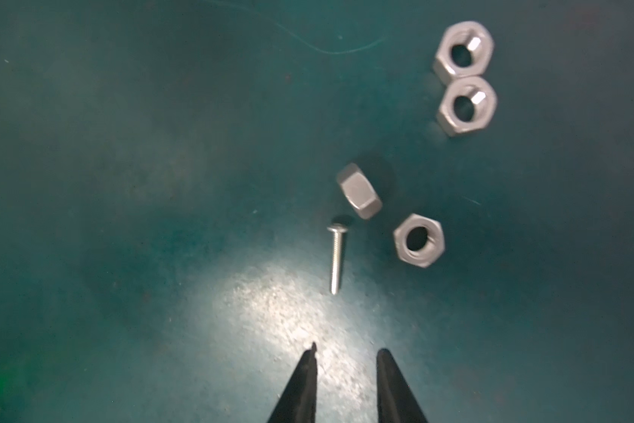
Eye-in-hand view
1. Would a leftward move of the gripper carry it toward the silver nut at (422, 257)?
no
2. Is the thin silver screw inside the sphere of radius 40 millimeters centered on the gripper fingertips?
no
